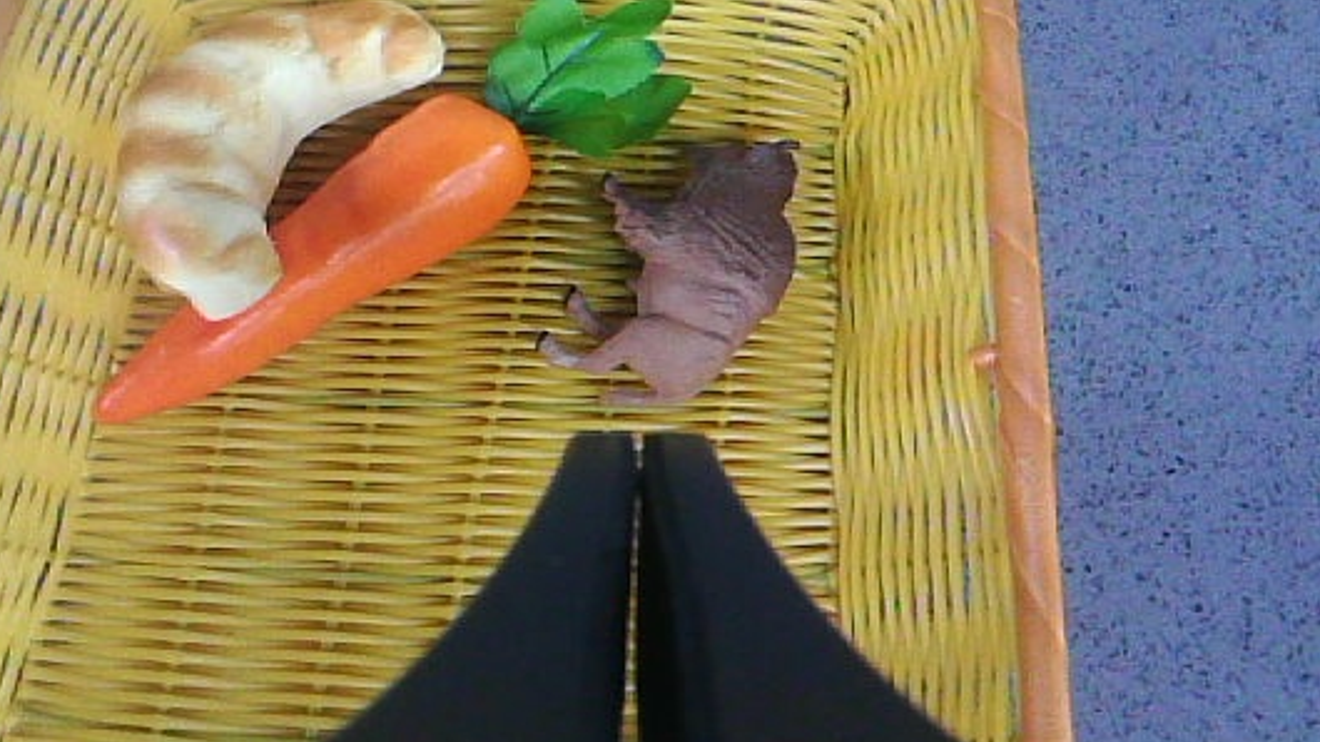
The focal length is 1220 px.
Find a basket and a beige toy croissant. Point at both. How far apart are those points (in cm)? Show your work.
Basket: pixel (110, 626), depth: about 33.4 cm
Beige toy croissant: pixel (215, 123), depth: about 33.9 cm
Difference across the image: about 13.9 cm
Depth difference = 33.9 - 33.4 = 0.5 cm
Distance = sqrt(difference across the image^2 + depth difference^2) = sqrt(13.9^2 + 0.5^2) = 13.9 cm
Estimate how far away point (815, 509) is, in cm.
35.8
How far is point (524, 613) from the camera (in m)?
0.080
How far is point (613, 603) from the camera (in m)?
0.084
